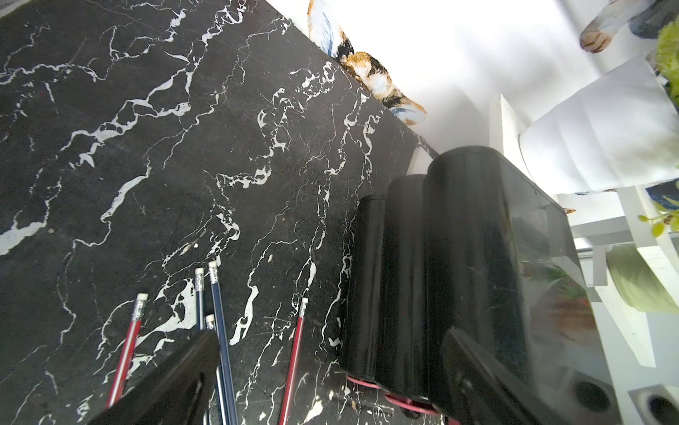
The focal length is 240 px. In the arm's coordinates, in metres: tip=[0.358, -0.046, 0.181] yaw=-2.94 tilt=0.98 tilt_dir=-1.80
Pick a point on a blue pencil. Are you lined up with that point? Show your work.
Blue pencil: pixel (225, 381)
Going straight down, the gripper lands at: (238, 325)
Gap right in the image ≈ -0.005 m
Gap up in the image ≈ -0.042 m
Image right, in the arm's axes = (cos(yaw), sin(yaw)) = (cos(-2.94), sin(-2.94)) = (-0.980, -0.200)
Image up, in the arm's axes = (-sin(yaw), cos(yaw)) = (0.200, -0.980)
Move = gap right × image right + gap up × image up = -0.005 × (-0.980, -0.200) + (-0.042) × (0.200, -0.980) = (-0.004, 0.042) m
Target = tip + move = (0.358, -0.046) + (-0.004, 0.042) = (0.354, -0.004) m
Distance to move = √((-0.004)² + 0.042²) = 0.042 m
Lined up (within 0.02 m)? 0.042 ≥ 0.02, so no
